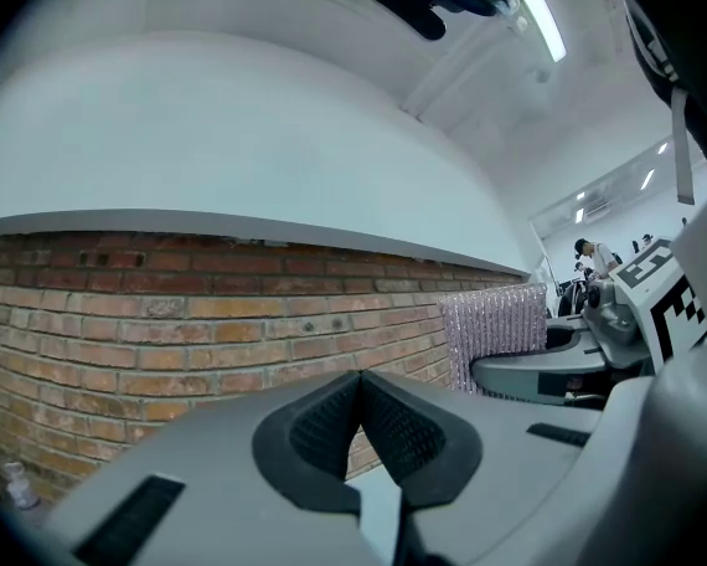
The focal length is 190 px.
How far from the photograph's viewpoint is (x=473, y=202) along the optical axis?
3.652 feet

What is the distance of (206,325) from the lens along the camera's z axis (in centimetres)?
36.9

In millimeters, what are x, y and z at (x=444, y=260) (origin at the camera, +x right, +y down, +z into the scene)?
(424, -106, 814)

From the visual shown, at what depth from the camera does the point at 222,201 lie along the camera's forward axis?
0.335 metres

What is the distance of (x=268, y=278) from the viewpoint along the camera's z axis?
0.480m

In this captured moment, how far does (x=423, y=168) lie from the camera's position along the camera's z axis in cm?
87.2

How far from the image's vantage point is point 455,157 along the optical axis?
1.345 m

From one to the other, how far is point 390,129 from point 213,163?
36.65 inches

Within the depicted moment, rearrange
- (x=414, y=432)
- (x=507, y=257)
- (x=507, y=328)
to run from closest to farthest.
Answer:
(x=414, y=432) < (x=507, y=328) < (x=507, y=257)

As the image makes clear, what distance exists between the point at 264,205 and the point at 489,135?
2.772 metres

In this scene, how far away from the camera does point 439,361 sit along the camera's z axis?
2.287 ft

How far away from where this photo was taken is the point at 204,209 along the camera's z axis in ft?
1.025

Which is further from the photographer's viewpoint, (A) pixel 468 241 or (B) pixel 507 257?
(B) pixel 507 257

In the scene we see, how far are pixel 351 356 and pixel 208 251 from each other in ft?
1.596

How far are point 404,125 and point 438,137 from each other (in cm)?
60.7

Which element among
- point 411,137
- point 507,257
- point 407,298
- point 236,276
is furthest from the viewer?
point 507,257

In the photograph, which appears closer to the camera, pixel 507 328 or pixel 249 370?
pixel 507 328

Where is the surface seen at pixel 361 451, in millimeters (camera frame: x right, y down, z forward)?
(20, 482, 433)

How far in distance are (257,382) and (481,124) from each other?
2.885 m

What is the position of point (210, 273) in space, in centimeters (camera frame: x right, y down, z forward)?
(-35.9, -2.2, 40.5)

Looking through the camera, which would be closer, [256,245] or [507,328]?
[507,328]

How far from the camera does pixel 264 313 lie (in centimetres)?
44.8

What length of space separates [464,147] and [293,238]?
255.8 cm
